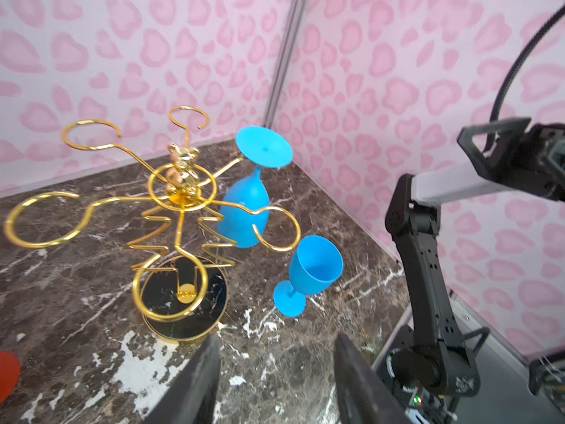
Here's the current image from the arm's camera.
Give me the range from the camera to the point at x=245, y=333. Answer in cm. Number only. 45.4
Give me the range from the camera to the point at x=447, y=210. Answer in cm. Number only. 63.2
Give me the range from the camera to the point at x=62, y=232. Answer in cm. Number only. 46.1
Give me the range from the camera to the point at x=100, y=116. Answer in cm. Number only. 53.2
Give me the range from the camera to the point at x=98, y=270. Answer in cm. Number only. 44.0
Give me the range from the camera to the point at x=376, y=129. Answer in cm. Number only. 68.6
